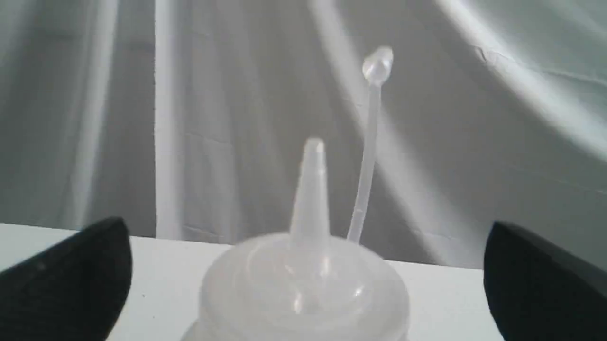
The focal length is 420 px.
How far off is the point at (215, 255) from whoever took this picture?
a) 16.7 in b) 24.2 in
=> a)
Can you tell how far the point at (206, 326) is from the camera?
a) 21.9 in b) 12.9 in
=> b)
The point at (185, 266) is how far from the camera?
a) 27.9 in b) 8.8 in c) 15.7 in d) 49.7 in
=> c)
Could you estimate how far the point at (430, 304) is from the camera?
a) 43.1 in b) 15.6 in c) 25.9 in d) 71.7 in
=> b)
Camera-to-point at (366, 298) range?
a) 15.3 in b) 8.0 in
=> a)
What's the straight distance from the point at (215, 255) over to the point at (185, 266)?
a) 2.3 in b) 1.3 in c) 0.4 in d) 0.8 in
=> b)
What's the range from the camera to the point at (173, 254)?
a) 16.3 in b) 34.8 in c) 74.5 in
=> a)
Distance of the point at (446, 289) from the lens?
a) 63.2 in b) 16.8 in c) 32.5 in
=> b)
